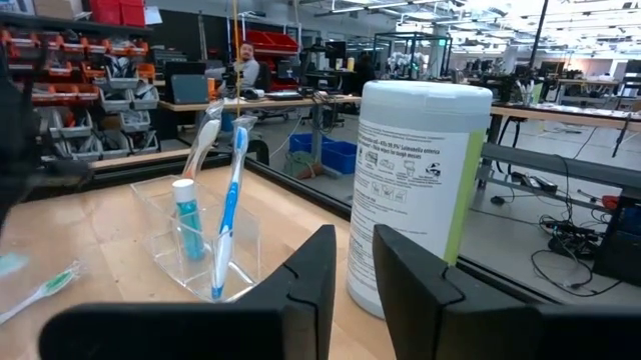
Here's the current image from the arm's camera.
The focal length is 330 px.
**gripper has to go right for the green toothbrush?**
no

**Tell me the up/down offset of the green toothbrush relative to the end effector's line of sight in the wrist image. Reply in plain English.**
Measured in the wrist cam image, the green toothbrush's vertical distance from the end effector's aim line is 6.0 in down.

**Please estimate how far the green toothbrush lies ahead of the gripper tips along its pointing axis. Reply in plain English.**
Only counting the approach direction, the green toothbrush is forward of the fingertip plane by 6.4 in.

